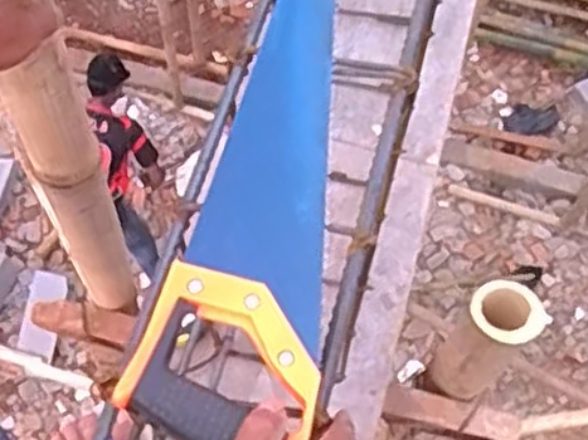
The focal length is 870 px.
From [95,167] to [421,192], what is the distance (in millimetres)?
535

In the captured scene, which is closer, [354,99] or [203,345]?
[203,345]

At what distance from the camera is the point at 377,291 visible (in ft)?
3.651

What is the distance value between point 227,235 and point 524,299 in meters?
0.438

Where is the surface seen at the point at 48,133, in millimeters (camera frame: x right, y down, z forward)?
(-202, -71, 705)

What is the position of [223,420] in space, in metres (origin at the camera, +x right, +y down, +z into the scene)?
(-0.042, 0.119, 0.518)

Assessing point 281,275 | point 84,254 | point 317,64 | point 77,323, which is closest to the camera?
point 281,275

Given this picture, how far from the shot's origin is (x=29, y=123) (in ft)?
2.262

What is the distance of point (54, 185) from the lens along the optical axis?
790 mm

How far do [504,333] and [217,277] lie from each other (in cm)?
45.9

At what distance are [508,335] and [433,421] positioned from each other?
0.253 metres

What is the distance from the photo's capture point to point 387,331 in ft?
3.614

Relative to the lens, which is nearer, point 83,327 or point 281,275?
point 281,275

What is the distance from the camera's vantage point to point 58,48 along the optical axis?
613 mm

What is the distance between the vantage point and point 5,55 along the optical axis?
50.6 cm

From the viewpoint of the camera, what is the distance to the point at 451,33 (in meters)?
1.312

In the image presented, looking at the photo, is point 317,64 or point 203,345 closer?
point 317,64

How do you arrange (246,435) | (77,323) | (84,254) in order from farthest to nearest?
(77,323) → (84,254) → (246,435)

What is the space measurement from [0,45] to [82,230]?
0.416 meters

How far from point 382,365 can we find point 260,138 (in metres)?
0.527

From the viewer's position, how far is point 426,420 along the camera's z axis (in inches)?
44.75

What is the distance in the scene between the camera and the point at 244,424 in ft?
1.642

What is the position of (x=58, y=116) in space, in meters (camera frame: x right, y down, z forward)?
(-0.187, -0.083, 0.681)
